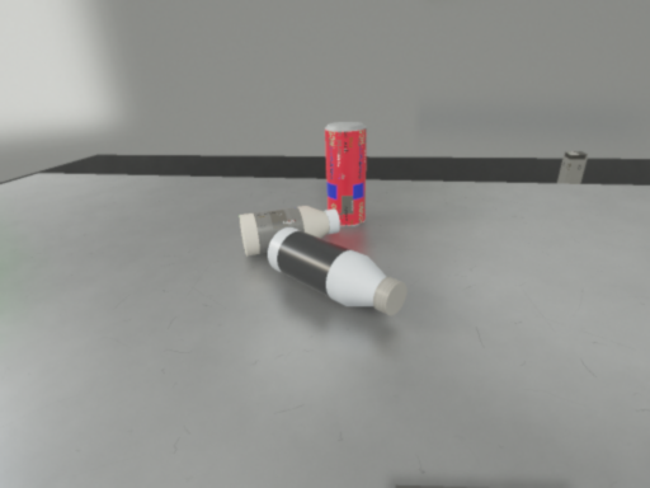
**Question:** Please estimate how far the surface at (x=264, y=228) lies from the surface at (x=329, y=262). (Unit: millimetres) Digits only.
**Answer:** 121

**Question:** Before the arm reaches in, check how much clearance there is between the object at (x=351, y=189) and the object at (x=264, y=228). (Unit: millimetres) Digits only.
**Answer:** 22

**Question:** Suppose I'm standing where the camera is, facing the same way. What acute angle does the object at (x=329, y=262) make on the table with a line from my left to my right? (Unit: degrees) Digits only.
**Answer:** 45

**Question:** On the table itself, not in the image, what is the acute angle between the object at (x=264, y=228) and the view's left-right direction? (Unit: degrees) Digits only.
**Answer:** 18

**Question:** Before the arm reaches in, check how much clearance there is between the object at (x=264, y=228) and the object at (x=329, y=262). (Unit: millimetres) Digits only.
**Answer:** 20

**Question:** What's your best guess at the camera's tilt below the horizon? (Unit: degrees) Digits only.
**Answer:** 25

